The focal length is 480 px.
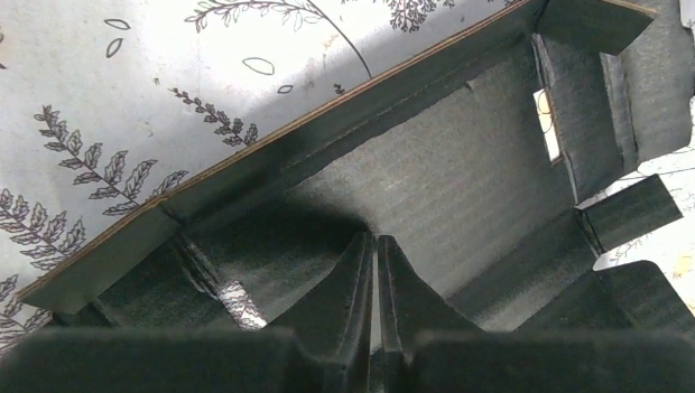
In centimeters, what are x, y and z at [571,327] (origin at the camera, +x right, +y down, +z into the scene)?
(8.6, 5.1, 18.0)

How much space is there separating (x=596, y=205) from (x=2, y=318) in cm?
19.4

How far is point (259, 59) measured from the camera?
0.420 ft

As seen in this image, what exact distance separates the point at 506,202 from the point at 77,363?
0.516ft

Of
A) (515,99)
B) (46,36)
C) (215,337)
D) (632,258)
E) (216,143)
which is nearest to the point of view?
(215,337)

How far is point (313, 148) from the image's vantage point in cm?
13.7

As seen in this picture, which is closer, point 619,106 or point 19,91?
point 19,91

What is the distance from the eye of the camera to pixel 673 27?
164 millimetres

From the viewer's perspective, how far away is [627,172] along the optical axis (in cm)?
18.9

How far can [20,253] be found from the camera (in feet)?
0.395

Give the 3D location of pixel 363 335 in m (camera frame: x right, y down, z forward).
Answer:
(0.003, 0.022, 0.076)

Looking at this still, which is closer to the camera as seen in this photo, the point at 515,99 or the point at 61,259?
the point at 61,259

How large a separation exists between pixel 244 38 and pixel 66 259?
0.067m

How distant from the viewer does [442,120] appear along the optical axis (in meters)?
0.152

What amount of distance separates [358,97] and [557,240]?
107mm

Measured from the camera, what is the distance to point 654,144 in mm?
183

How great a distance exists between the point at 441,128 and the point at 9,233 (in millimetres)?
118

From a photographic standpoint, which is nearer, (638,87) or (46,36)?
(46,36)

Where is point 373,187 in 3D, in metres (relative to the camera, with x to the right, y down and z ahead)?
(0.008, -0.003, 0.149)

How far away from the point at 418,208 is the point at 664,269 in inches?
6.03

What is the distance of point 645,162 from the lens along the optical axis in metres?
0.199

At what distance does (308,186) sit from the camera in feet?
0.464

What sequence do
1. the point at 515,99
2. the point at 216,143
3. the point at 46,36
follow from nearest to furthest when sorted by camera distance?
1. the point at 46,36
2. the point at 216,143
3. the point at 515,99
